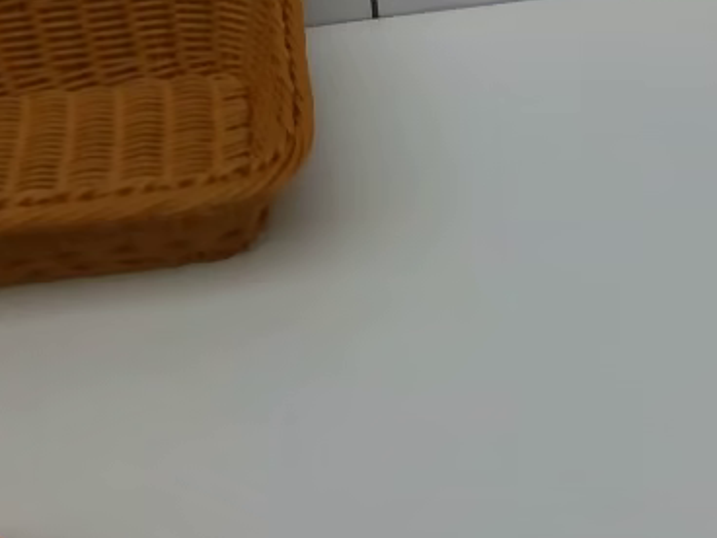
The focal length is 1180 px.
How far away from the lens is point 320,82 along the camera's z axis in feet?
2.132

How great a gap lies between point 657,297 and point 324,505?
173 mm

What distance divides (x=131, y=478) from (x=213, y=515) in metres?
0.040

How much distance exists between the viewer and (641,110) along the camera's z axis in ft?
1.992

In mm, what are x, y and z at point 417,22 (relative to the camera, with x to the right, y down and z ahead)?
(34, -140, 684)

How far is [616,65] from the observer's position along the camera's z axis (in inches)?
25.07

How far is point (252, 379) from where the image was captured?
0.499m

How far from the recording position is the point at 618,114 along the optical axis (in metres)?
0.606

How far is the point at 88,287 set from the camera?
1.797 ft

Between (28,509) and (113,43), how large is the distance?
0.281 meters

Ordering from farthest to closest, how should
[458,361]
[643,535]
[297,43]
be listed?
[297,43], [458,361], [643,535]

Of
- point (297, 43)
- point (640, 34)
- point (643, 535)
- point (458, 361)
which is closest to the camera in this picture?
point (643, 535)

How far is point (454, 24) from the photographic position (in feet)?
2.228

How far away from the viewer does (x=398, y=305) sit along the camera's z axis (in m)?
0.522

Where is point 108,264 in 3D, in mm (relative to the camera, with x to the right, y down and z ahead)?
(-113, -2, 541)

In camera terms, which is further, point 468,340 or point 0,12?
point 0,12

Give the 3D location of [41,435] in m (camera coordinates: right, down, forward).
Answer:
(-0.129, 0.068, 0.488)

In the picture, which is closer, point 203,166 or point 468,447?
point 468,447

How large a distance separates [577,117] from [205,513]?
28.7 cm

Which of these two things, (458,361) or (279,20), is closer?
(458,361)

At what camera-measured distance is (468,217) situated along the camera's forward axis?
560 millimetres

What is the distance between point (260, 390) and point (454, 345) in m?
0.084

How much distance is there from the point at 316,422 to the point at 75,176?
20.8cm
